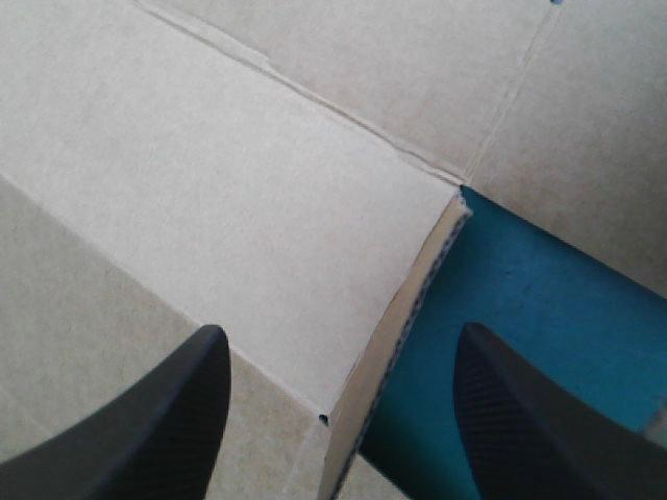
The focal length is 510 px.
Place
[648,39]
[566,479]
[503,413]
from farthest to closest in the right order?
[648,39] > [503,413] > [566,479]

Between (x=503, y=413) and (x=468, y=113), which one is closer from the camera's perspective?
(x=503, y=413)

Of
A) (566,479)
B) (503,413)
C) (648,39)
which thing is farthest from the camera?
(648,39)

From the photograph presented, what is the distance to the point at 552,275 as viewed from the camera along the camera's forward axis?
0.561 ft

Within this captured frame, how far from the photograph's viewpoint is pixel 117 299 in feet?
0.81

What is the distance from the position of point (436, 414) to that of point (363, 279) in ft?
0.20

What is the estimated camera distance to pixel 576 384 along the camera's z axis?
0.18 metres

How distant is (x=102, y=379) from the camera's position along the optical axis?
0.27 m

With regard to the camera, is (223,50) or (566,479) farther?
(223,50)

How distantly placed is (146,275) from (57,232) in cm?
5.6

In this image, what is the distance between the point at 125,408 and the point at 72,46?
0.21 m

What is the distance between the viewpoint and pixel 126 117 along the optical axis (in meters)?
0.23

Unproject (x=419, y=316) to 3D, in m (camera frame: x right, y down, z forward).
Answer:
(0.033, 0.034, 0.196)

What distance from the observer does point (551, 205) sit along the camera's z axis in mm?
166

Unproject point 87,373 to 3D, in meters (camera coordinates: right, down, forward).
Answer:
(-0.128, 0.077, 0.270)

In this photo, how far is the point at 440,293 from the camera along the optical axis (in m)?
0.19

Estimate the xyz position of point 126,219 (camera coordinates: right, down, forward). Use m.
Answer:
(-0.095, -0.003, 0.238)

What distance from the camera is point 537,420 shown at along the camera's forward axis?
0.08m

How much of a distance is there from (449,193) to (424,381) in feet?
0.25

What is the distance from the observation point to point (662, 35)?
0.14 m

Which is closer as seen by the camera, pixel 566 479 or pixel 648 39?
pixel 566 479

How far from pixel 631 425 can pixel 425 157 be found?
0.11 m

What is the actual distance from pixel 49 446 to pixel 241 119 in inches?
6.11
